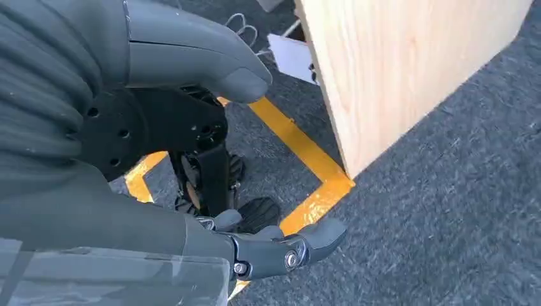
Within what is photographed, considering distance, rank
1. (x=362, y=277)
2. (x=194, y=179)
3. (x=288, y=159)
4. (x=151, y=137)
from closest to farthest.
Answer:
(x=151, y=137) < (x=194, y=179) < (x=362, y=277) < (x=288, y=159)

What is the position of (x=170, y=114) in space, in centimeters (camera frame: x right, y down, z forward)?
(-11.6, -4.7, 31.6)

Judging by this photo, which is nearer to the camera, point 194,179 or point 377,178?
point 194,179

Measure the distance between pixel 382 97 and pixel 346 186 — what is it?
0.804 ft

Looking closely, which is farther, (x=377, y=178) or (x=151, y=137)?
(x=377, y=178)

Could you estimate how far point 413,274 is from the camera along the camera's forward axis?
0.542m

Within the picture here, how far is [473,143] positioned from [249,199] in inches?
21.80

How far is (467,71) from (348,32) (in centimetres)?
50.8

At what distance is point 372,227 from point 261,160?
33.6cm

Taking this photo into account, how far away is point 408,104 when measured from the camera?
593 mm

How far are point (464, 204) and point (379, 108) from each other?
0.930ft

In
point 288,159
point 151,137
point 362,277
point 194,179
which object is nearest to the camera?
point 151,137

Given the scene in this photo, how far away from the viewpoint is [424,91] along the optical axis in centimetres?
60.2

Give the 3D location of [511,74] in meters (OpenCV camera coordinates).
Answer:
(0.603, -0.203, 0.686)

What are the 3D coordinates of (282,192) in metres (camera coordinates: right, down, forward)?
(0.031, 0.097, 0.711)

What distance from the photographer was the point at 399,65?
478 millimetres

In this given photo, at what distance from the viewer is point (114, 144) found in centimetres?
24.5

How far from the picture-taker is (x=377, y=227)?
0.601 metres

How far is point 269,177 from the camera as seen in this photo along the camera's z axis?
0.744 m

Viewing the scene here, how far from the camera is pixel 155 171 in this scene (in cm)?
87.8

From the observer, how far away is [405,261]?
556mm

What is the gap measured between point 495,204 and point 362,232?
0.897ft

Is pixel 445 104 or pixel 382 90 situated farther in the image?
pixel 445 104
